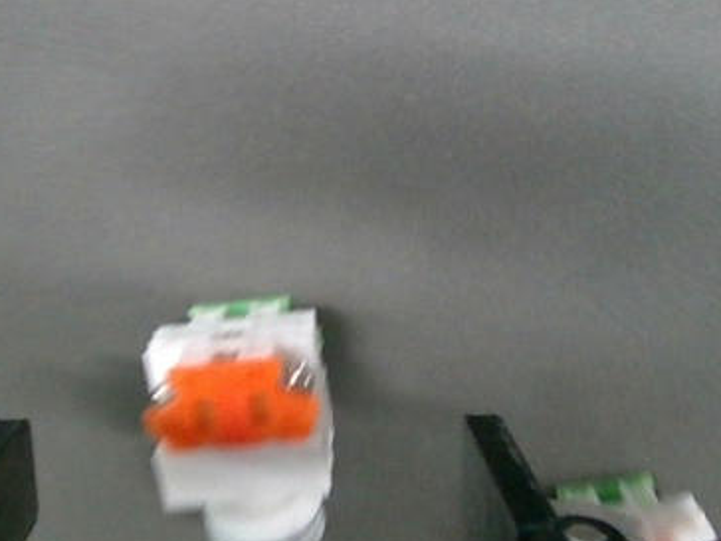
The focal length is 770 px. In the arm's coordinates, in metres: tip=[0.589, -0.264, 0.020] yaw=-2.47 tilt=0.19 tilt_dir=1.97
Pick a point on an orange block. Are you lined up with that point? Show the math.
Orange block: at (236, 427)
Spot straight below the gripper: (251, 471)
Gap right in the picture ~ -0.002 m
Gap up in the picture ~ 0.013 m
Picture right, in the arm's axes = (cos(yaw), sin(yaw)) = (cos(-2.47), sin(-2.47)) = (-0.783, -0.622)
Picture up, in the arm's axes = (-sin(yaw), cos(yaw)) = (0.622, -0.783)
Move = gap right * picture right + gap up * picture up = -0.002 * (-0.783, -0.622) + 0.013 * (0.622, -0.783) = (0.010, -0.009) m
Goal = tip + move = (0.589, -0.264) + (0.010, -0.009) = (0.599, -0.273) m
Distance to move = sqrt(0.010**2 + (-0.009)**2) = 0.013 m
Lined up (within 0.02 m)? 0.013 < 0.02, so yes
